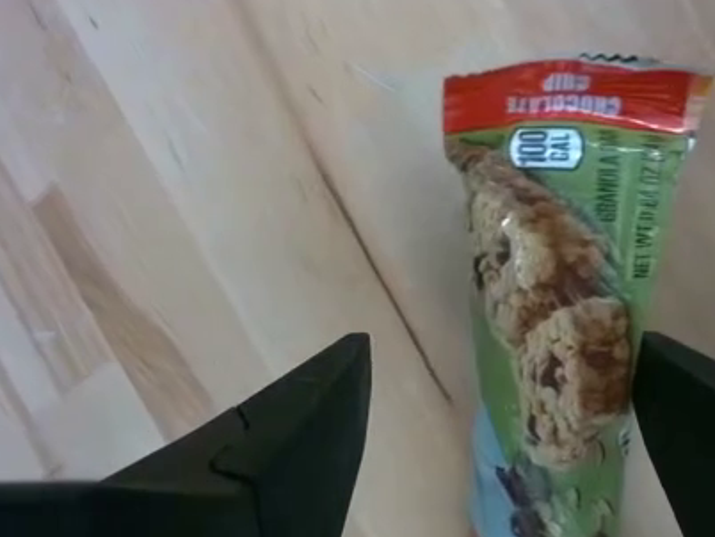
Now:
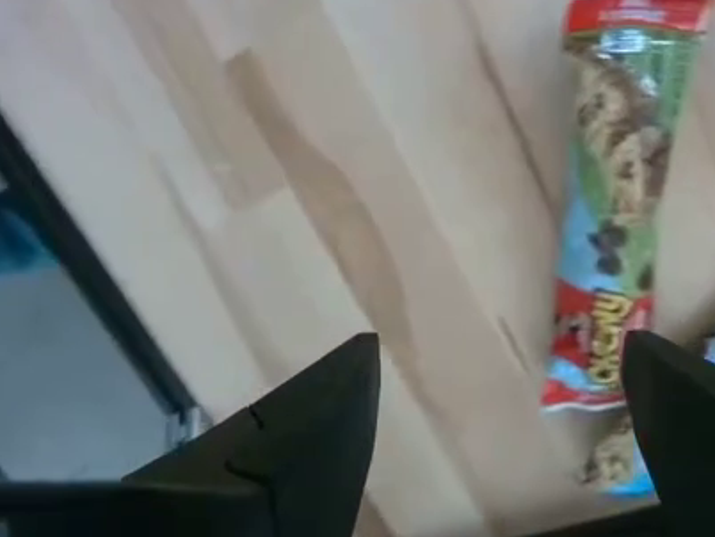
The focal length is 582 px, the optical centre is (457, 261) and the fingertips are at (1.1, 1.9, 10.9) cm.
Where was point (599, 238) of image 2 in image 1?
[511, 481]
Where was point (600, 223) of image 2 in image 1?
[510, 456]
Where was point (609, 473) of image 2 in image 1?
out of view
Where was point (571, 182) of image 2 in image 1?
[471, 375]
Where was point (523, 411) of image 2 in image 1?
out of view
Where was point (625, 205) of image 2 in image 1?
[550, 430]
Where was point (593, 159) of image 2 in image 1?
[497, 344]
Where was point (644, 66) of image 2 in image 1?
[583, 191]
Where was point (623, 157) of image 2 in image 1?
[544, 349]
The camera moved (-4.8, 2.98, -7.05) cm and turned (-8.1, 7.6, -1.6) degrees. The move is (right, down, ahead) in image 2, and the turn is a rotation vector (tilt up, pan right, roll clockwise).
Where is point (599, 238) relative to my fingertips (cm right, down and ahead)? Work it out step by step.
Same point in image 1: (511, 481)
Lens distortion: small
Without the rotation = (511, 481) rotated by (8.1, -7.6, 1.6) degrees = (428, 391)
Shift in x = 428 - 599 = -171 px
Pixels from centre = 428 - 457 = -29 px
Depth = (focal length * move right - pixels from centre * move ahead) / shift = (582 * (-4.8) - (-29) * (-7.05)) / (-171) = (-2793.6 - 204.45) / (-171) = -2998.05 / (-171) = 17.5 cm
Right of the camera = (x - centre x) * depth / focal length = (599 - 457) * 17.5 / 582 = 4.3 cm
Down from the camera = (y - centre y) * depth / focal length = (238 - 261) * 17.5 / 582 = -0.7 cm
Offset = (right, down, depth) - fingertips = (4.3, -0.7, 17.5) - (1.1, 1.9, 10.9) = (3.2, -2.6, 6.6) cm
Between the fingers? no
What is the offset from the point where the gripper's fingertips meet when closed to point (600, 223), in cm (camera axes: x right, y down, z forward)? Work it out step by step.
Same point in image 1: (510, 456)
Lens distortion: small
Without the rotation = (510, 456) rotated by (8.1, -7.6, 1.6) degrees = (428, 368)
Shift in x = 428 - 600 = -172 px
Pixels from centre = 428 - 457 = -29 px
Depth = (focal length * move right - pixels from centre * move ahead) / shift = (582 * (-4.8) - (-29) * (-7.05)) / (-172) = (-2793.6 - 204.45) / (-172) = -2998.05 / (-172) = 17.4 cm
Right of the camera = (x - centre x) * depth / focal length = (600 - 457) * 17.4 / 582 = 4.3 cm
Down from the camera = (y - centre y) * depth / focal length = (223 - 261) * 17.4 / 582 = -1.1 cm
Offset = (right, down, depth) - fingertips = (4.3, -1.1, 17.4) - (1.1, 1.9, 10.9) = (3.2, -3.0, 6.5) cm
Between the fingers? no
